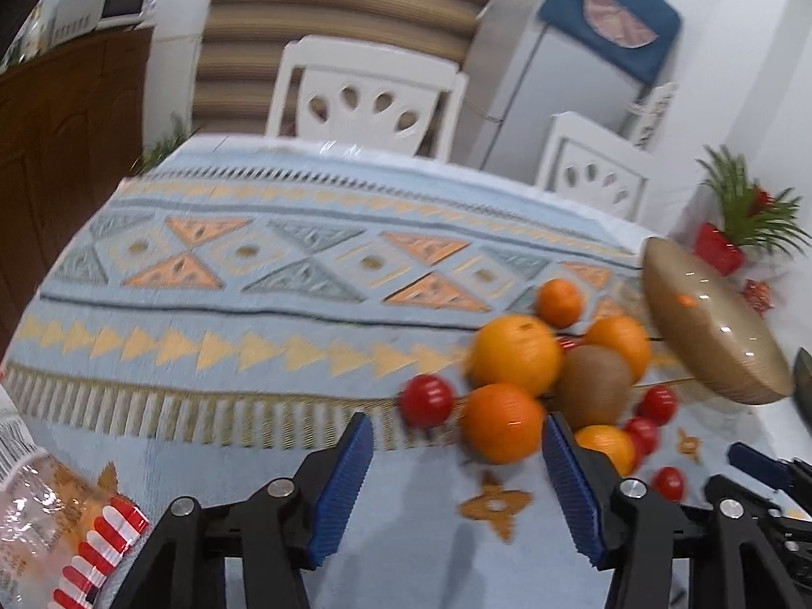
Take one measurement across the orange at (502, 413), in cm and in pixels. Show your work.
Actual span ≈ 4.1 cm
Edge pixels: (493, 463), (509, 384)
Span in pixels = √((509 − 493)² + (463 − 384)²) = 81 px
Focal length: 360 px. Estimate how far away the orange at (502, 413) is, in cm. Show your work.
Distance = focal length × actual span ÷ span in pixels = 360 × 4.1 ÷ 81 = 18.2 cm
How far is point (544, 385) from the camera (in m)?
0.204
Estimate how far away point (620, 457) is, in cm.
17.3
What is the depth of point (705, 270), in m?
0.441
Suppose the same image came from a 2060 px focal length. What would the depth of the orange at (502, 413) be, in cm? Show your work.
Distance = focal length × actual span ÷ span in pixels = 2060 × 4.1 ÷ 81 = 104.3 cm
